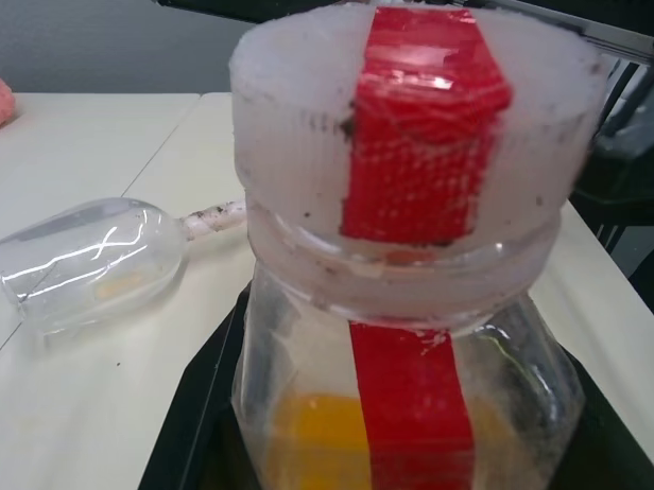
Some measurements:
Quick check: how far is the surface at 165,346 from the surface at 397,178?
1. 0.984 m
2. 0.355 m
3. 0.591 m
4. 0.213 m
4
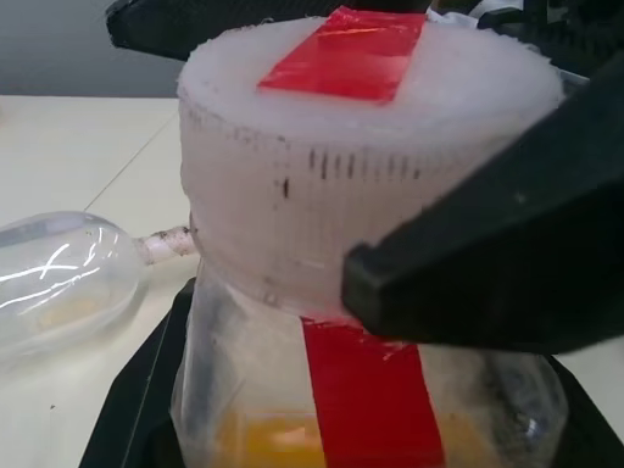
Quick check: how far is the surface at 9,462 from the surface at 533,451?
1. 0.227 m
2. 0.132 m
1
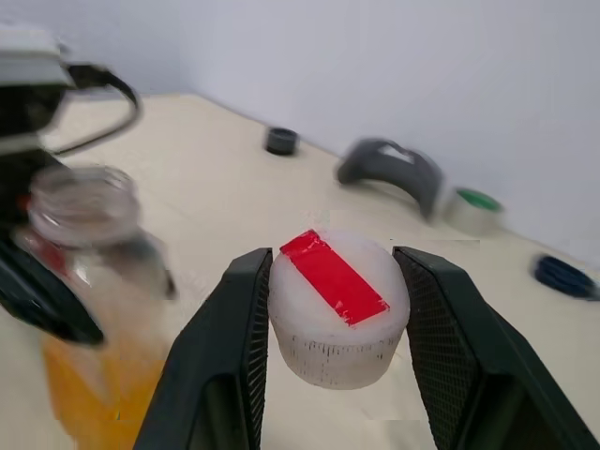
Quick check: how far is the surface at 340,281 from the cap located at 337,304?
0.006 m
